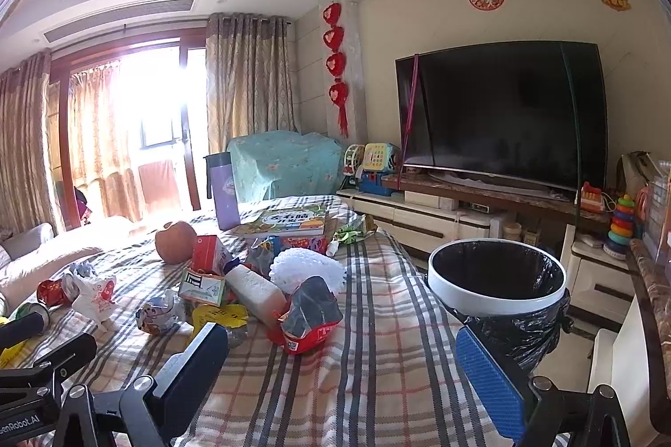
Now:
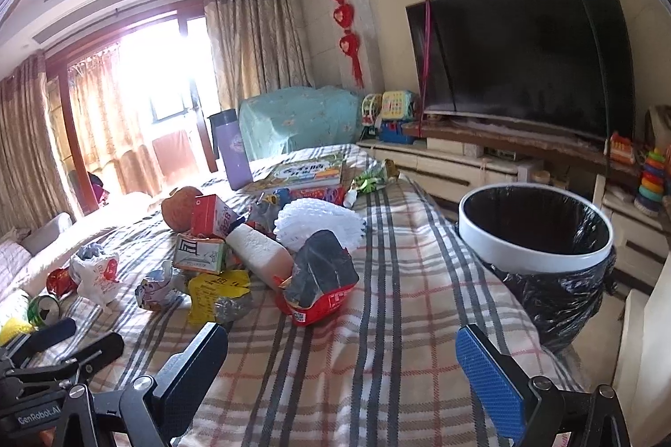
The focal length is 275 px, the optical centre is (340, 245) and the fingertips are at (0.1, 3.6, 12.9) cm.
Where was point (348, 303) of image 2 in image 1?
[331, 337]
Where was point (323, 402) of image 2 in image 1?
[312, 414]
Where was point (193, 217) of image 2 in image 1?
[194, 253]
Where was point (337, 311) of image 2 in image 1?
[323, 343]
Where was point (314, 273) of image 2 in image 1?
[303, 311]
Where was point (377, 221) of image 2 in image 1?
[356, 270]
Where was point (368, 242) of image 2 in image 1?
[348, 288]
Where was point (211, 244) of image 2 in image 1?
[214, 280]
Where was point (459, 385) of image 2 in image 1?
[424, 403]
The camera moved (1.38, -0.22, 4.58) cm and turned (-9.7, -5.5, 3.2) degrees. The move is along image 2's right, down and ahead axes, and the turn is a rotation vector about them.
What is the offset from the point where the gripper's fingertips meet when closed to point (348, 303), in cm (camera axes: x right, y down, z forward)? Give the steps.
In image 1: (331, 337)
Lens distortion: too large to triangulate
Depth by eye ≈ 22.1 cm
Right of the camera = (x - centre x) × depth / focal length = (348 - 340) × 22.1 / 275 = 0.6 cm
Down from the camera = (y - centre y) × depth / focal length = (303 - 245) × 22.1 / 275 = 4.7 cm
Offset = (right, down, depth) - fingertips = (0.6, 4.7, 22.1) - (0.1, 3.6, 12.9) = (0.5, 1.1, 9.2) cm
Would closing now pinch that exact spot? no
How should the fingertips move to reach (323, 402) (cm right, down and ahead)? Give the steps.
In image 1: (312, 414)
Lens distortion: too large to triangulate
Depth by eye ≈ 15.1 cm
Right of the camera ≈ -1.0 cm
Down from the camera ≈ 9.8 cm
Offset = (right, down, depth) - fingertips = (-1.0, 9.8, 15.1) - (0.1, 3.6, 12.9) = (-1.1, 6.2, 2.2) cm
Would closing now pinch that exact spot? no
